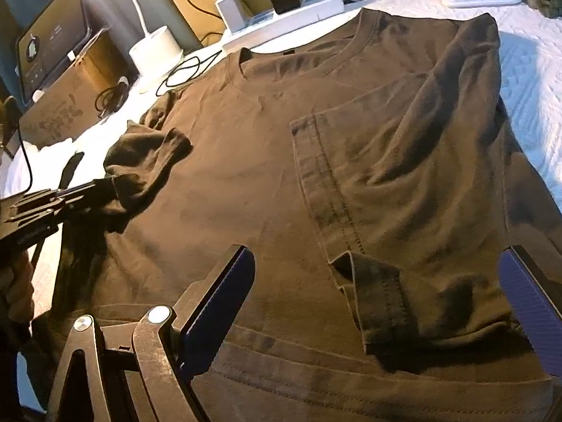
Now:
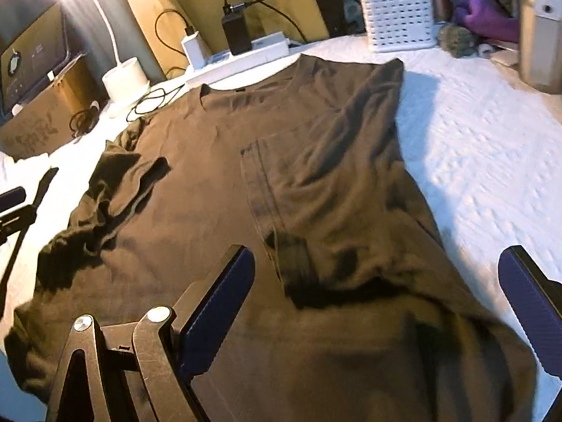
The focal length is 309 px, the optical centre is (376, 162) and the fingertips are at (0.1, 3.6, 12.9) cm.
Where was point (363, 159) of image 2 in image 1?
[468, 145]
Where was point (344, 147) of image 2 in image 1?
[439, 126]
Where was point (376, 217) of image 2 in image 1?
[496, 234]
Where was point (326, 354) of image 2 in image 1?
out of view
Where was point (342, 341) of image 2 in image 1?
out of view
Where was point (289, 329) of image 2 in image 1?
[375, 401]
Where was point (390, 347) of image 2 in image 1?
out of view
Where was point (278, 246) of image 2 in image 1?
[357, 278]
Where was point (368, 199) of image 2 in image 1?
[482, 206]
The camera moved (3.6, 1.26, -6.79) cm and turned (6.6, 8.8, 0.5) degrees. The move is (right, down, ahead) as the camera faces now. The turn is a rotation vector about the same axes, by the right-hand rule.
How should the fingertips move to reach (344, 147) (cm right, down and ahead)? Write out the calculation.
In image 1: (439, 126)
Lens distortion: small
Corrected for the turn = (439, 126) rotated by (-6.6, -8.8, -0.5) degrees = (390, 162)
Shift in x = 390 - 344 = 46 px
Pixels from centre = 390 - 376 = 14 px
Depth = (focal length * move right - pixels from centre * move ahead) / shift = (309 * 3.6 - 14 * (-6.79)) / 46 = (1112.4 - (-95.06)) / 46 = 1207.46 / 46 = 26.2 cm
Right of the camera = (x - centre x) * depth / focal length = (344 - 376) * 26.2 / 309 = -2.7 cm
Down from the camera = (y - centre y) * depth / focal length = (147 - 162) * 26.2 / 309 = -1.3 cm
From the fingertips = (right, down, depth) - fingertips = (-2.7, -1.3, 26.2) - (0.1, 3.6, 12.9) = (-2.8, -4.9, 13.3) cm
Is that point where the fingertips would close? no
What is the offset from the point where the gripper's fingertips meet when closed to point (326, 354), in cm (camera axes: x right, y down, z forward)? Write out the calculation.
In image 1: out of view, so can't triangulate
Depth ≈ 13.8 cm
Right of the camera ≈ -2.6 cm
Down from the camera ≈ 10.1 cm
From the fingertips = (right, down, depth) - fingertips = (-2.6, 10.1, 13.8) - (0.1, 3.6, 12.9) = (-2.7, 6.5, 0.9) cm
Is that point where the fingertips would close? no
